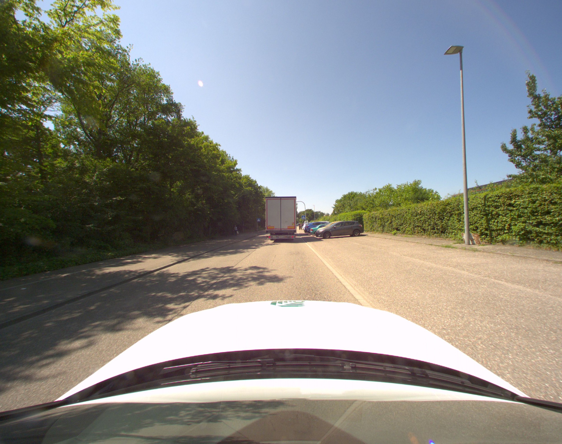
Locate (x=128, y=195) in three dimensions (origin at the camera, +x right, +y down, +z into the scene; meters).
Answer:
(-10.47, -1.65, 14.11)

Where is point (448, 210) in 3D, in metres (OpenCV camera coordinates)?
(8.61, -0.54, 11.11)

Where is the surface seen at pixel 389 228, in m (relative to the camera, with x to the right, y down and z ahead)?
(8.88, 0.63, 17.87)

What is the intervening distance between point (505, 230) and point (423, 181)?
409 inches

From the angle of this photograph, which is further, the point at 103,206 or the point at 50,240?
the point at 103,206

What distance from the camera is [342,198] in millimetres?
65334

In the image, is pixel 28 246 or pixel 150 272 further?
pixel 28 246

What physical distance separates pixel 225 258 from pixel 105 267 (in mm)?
4861

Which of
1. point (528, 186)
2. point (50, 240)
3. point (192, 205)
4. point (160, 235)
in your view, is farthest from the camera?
point (192, 205)

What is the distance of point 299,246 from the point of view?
1481 centimetres

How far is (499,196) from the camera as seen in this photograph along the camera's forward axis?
27.5 ft

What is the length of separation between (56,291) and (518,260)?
12.8 m

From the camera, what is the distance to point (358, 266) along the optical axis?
700 centimetres

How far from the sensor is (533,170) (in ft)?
27.8

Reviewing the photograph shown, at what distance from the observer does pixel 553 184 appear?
677 centimetres

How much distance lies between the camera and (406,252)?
349 inches

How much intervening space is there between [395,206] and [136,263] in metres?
20.8

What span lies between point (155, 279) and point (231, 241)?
52.9 feet

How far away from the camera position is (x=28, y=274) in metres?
7.29

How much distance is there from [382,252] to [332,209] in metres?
56.1

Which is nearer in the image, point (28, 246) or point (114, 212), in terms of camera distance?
point (28, 246)

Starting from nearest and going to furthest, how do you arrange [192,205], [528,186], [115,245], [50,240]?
[528,186] → [50,240] → [115,245] → [192,205]

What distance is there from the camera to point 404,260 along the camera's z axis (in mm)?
7354
